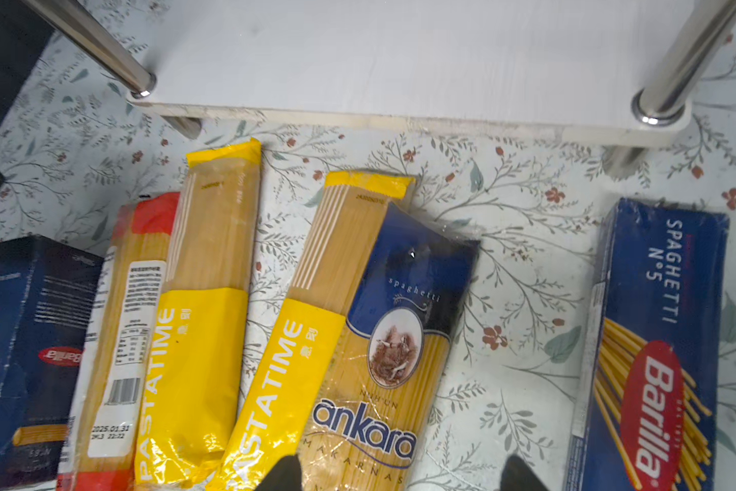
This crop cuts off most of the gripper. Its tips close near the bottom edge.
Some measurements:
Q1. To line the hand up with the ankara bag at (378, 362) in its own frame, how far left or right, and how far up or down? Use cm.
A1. Left: 1.3 centimeters, down: 7.6 centimeters

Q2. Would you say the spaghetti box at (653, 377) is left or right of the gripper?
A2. Right

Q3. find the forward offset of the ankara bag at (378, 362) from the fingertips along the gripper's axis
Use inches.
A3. About 5.4 inches

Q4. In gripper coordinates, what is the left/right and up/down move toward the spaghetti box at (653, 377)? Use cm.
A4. Right: 15.4 centimeters, down: 5.3 centimeters

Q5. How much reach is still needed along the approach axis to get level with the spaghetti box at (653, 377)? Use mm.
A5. About 94 millimeters

